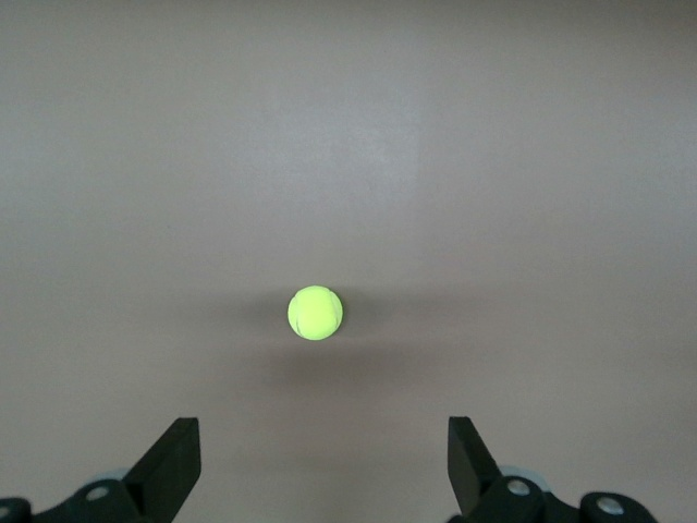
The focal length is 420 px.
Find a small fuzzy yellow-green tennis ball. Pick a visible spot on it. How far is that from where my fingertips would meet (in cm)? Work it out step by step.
Where the fingertips would meet: pixel (325, 425), depth ≈ 16.4 cm
Small fuzzy yellow-green tennis ball: pixel (316, 311), depth ≈ 47.4 cm
Forward = object depth - fingertip depth = 47.4 - 16.4 = 31.0 cm
Right of the fingertips ≈ -3.0 cm
Down from the fingertips ≈ -1.2 cm
Total distance = sqrt(forward^2 + right^2 + down^2) = sqrt(31.0^2 + (-3.0)^2 + (-1.2)^2) = 31.2 cm
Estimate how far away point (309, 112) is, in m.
0.498
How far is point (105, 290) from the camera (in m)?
0.521
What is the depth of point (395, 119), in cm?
50.0
